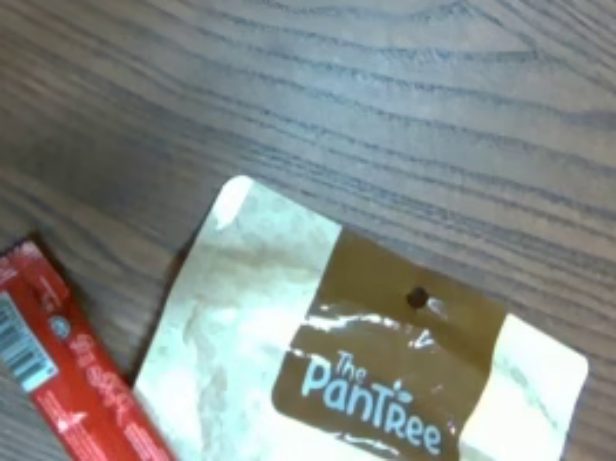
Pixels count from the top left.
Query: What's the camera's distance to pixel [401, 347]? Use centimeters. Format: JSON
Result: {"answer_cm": 26.9}
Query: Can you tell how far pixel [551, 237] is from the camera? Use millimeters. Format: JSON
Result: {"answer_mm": 291}
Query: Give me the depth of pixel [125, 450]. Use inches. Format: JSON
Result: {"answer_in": 9.9}
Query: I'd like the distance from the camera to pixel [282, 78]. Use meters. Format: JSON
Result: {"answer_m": 0.257}
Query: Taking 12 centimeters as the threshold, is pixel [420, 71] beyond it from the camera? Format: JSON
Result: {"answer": true}
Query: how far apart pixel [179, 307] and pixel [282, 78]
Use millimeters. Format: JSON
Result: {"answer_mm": 85}
